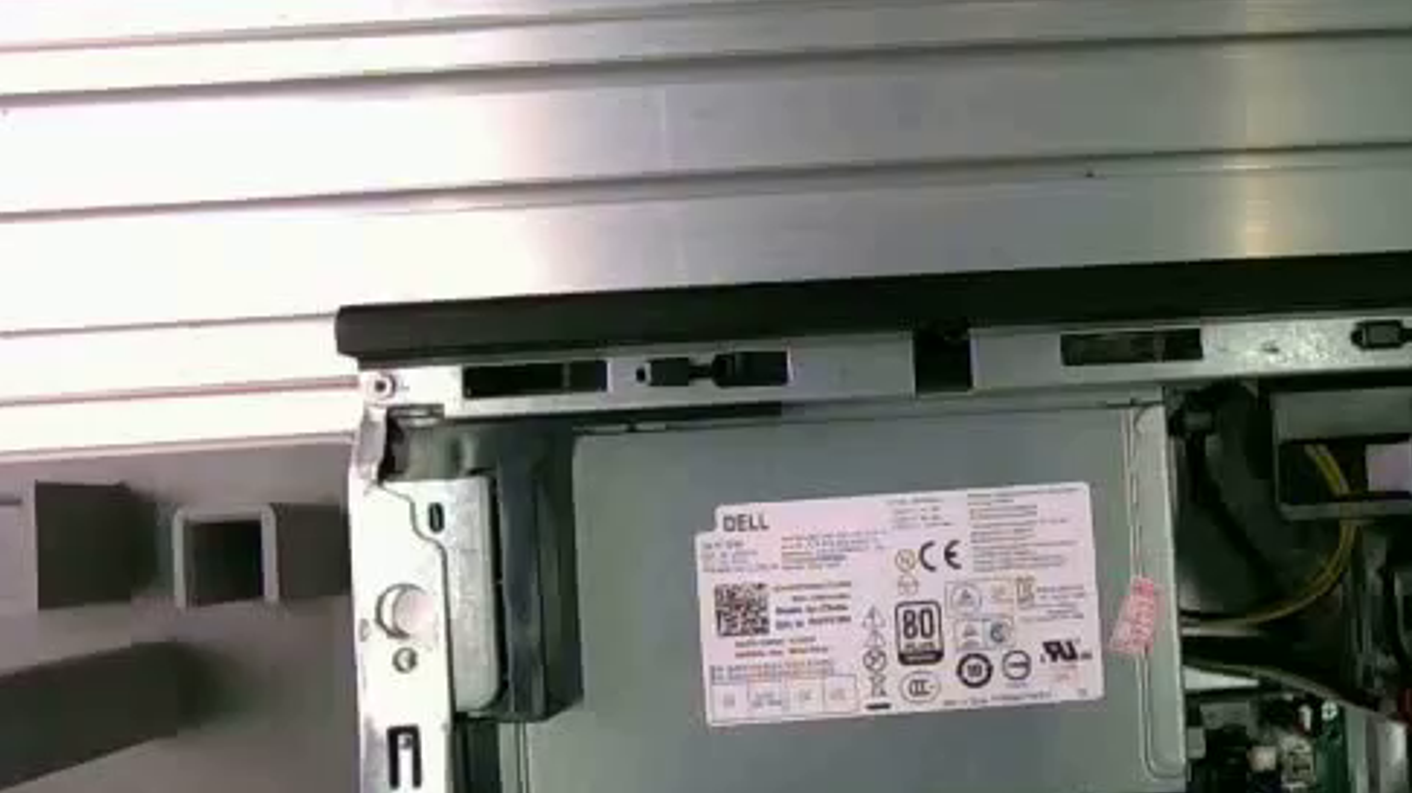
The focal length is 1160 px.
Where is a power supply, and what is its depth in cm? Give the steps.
Location: (849, 634)
Edge pixels: (579, 627), (1168, 590)
Size in pixels = √((1168 - 579)² + (627 - 590)²) = 590 px
Real size ≈ 11.4 cm
Depth = focal length × real size / size in pixels = 1160 × 11.4 / 590 = 22.4 cm
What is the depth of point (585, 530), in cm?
22.2
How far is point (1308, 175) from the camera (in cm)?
38.8
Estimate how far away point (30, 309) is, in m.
0.381
